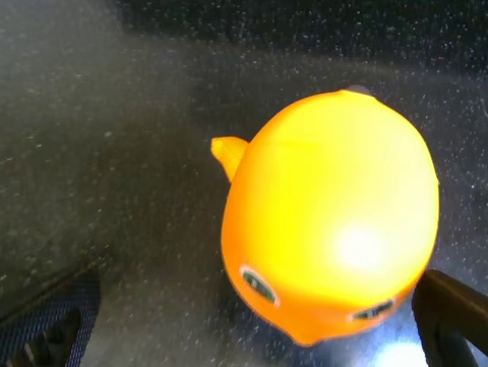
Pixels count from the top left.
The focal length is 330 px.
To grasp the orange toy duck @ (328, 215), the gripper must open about 5.7 centimetres.
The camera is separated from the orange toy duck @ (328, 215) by 7.3 centimetres.
